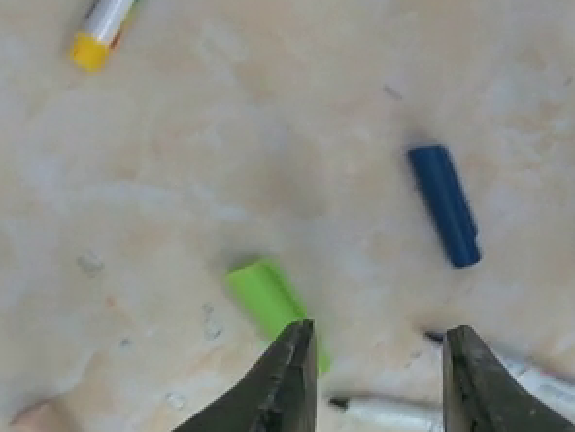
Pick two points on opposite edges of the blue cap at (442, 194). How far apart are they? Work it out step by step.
True size ~ 4.1 cm
Opposite edges: (425, 147), (469, 265)
Size in pixels = sqrt((469 - 425)**2 + (265 - 147)**2) = 126 px
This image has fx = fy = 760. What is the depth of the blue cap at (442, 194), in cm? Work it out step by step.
Depth = focal length * true size / size in pixels = 760 * 4.1 / 126 = 24.7 cm
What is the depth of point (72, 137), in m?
0.210
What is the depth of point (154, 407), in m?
0.223
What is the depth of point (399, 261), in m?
0.247
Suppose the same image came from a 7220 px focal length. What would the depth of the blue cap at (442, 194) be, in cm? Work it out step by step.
Depth = focal length * true size / size in pixels = 7220 * 4.1 / 126 = 234.9 cm
